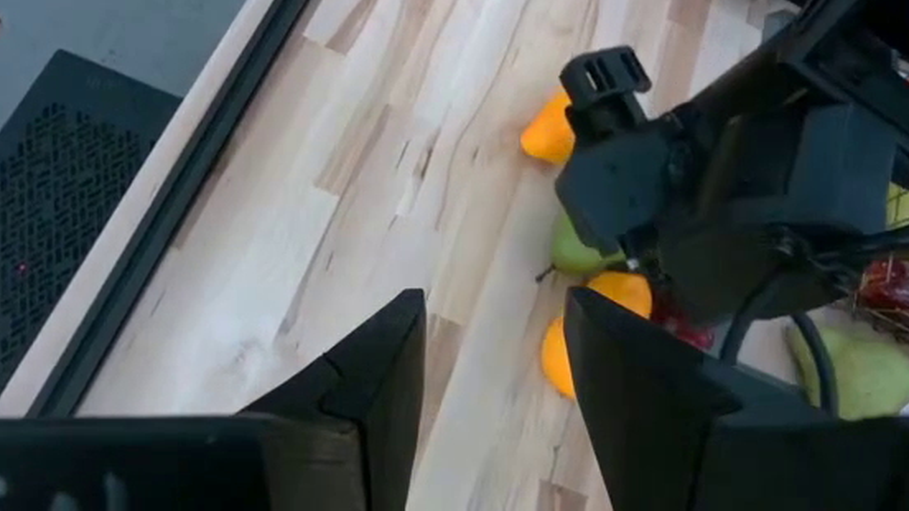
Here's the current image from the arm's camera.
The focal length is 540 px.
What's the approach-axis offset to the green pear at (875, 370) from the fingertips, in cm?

About 24.9 cm, forward only.

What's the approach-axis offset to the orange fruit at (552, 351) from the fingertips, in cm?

About 23.9 cm, forward only.

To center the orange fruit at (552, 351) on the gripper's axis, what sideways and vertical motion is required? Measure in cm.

Move 6.7 cm to the right and 16.9 cm down.

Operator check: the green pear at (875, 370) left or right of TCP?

For the green pear at (875, 370), it's right.

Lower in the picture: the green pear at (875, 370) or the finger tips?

In the picture, the green pear at (875, 370) appears lower than the finger tips.

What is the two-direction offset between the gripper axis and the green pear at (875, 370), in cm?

The alignment correction needed for the green pear at (875, 370) in the gripper's frame is 32.1 cm to the right and 19.3 cm down.

